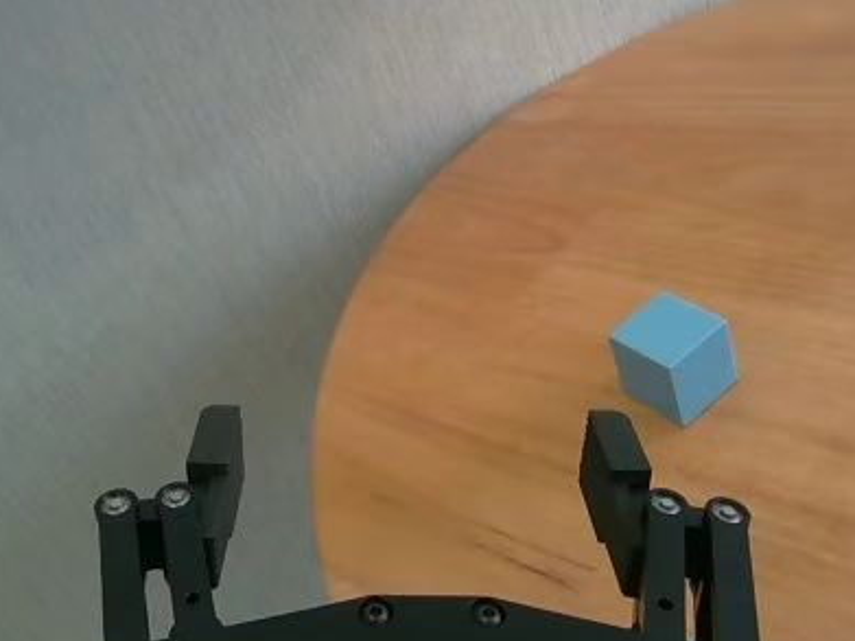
(1) What's the minimum gripper opening that fits around the matte light blue cube at pixel (672, 351), in centimetres? Roughly is fine. Don't use digits.
Solution: four centimetres
(2) Tell me the distance from the viewpoint to the matte light blue cube at pixel (672, 351). Report lengths in centimetres. Roughly is fine. Don't use digits.
Solution: thirty centimetres
